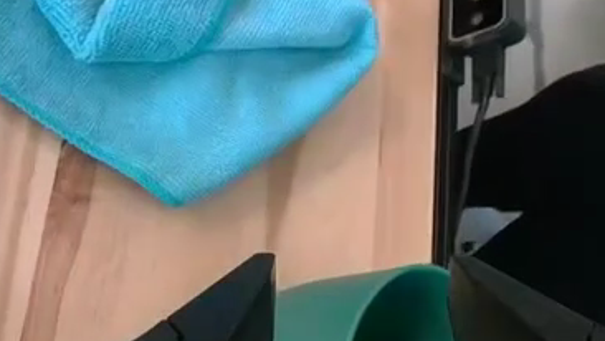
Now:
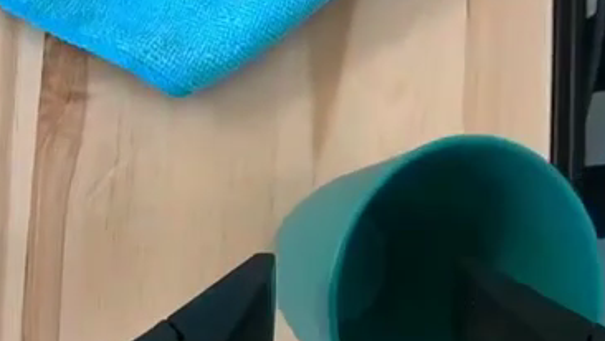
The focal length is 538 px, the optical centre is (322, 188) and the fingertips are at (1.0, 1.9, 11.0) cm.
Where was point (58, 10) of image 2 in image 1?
[81, 127]
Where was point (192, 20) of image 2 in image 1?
[190, 147]
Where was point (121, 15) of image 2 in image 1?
[133, 136]
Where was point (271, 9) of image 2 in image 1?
[252, 144]
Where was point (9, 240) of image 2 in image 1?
[6, 325]
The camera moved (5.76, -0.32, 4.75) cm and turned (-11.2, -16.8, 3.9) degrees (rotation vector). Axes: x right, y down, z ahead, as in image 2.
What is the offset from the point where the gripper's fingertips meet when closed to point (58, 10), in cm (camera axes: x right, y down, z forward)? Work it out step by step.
Match in image 1: (81, 127)
Lens distortion: small
Without the rotation = (81, 127) rotated by (11.2, 16.8, -3.9) degrees = (241, 37)
Disparity in x = 241 - 58 = 183 px
Pixels from centre = 241 - 322 = -81 px
Depth = (focal length * move right - pixels from centre * move ahead) / disparity = (538 * 5.76 - (-81) * 4.75) / 183 = (3098.88 - (-384.75)) / 183 = 3483.63 / 183 = 19.0 cm
Right of the camera = (x - centre x) * depth / focal length = (58 - 322) * 19.0 / 538 = -9.3 cm
Down from the camera = (y - centre y) * depth / focal length = (10 - 188) * 19.0 / 538 = -6.3 cm
Offset = (right, down, depth) - fingertips = (-9.3, -6.3, 19.0) - (1.0, 1.9, 11.0) = (-10.3, -8.2, 8.0) cm
Between the fingers? no
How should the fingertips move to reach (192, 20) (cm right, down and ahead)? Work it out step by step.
Match in image 1: (190, 147)
Lens distortion: small
Without the rotation = (190, 147) rotated by (11.2, 16.8, -3.9) degrees = (343, 44)
Disparity in x = 343 - 192 = 151 px
Pixels from centre = 343 - 322 = 21 px
Depth = (focal length * move right - pixels from centre * move ahead) / disparity = (538 * 5.76 - 21 * 4.75) / 151 = (3098.88 - 99.75) / 151 = 2999.13 / 151 = 19.9 cm
Right of the camera = (x - centre x) * depth / focal length = (192 - 322) * 19.9 / 538 = -4.8 cm
Down from the camera = (y - centre y) * depth / focal length = (20 - 188) * 19.9 / 538 = -6.2 cm
Offset = (right, down, depth) - fingertips = (-4.8, -6.2, 19.9) - (1.0, 1.9, 11.0) = (-5.8, -8.1, 8.9) cm
Between the fingers? no
